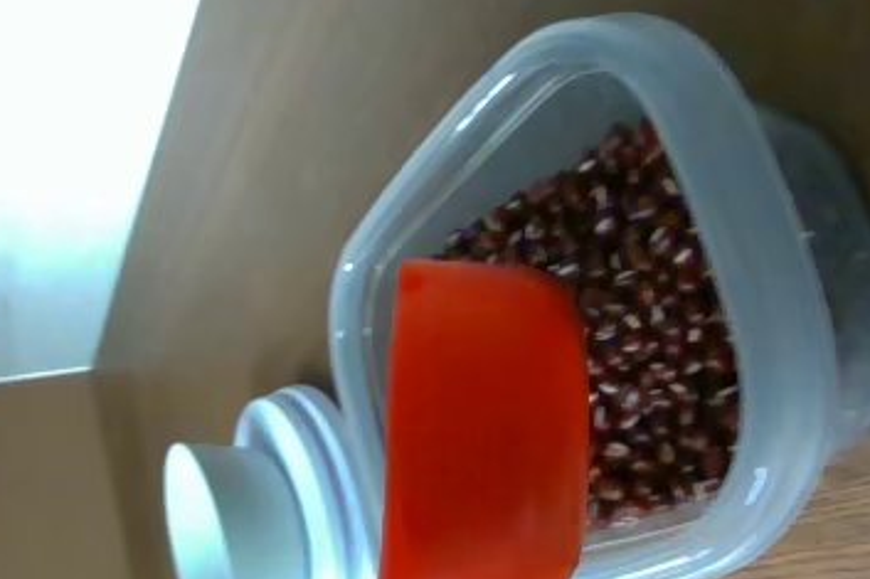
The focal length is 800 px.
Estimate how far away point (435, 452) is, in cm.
10.8
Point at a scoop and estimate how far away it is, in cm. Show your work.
Location: (486, 422)
Edge pixels: (387, 457), (584, 467)
Size in the image = √((584 − 387)² + (467 − 457)²) = 197 px
Real size ≈ 2.8 cm
Distance from the camera = focal length × real size / size in the image = 800 × 2.8 / 197 = 11.4 cm
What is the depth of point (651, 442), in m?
0.191
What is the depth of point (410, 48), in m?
0.340
